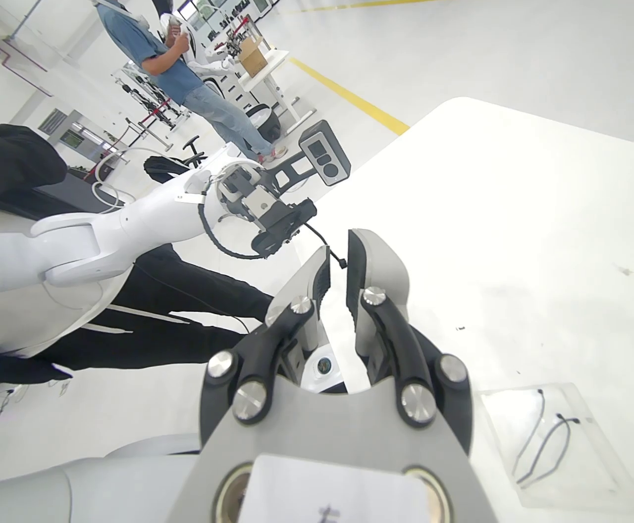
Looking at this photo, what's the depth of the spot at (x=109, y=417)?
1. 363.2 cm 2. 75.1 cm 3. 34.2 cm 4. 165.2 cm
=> 4.
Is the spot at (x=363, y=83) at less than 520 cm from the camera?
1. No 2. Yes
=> 2.
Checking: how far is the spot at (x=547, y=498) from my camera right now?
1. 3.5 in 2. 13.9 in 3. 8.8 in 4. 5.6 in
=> 3.
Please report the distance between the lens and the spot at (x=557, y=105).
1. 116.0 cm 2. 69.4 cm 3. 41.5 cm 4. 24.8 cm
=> 1.
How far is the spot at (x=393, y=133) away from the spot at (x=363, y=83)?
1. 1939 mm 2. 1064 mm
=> 2.
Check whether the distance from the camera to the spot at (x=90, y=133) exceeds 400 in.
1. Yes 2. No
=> 2.
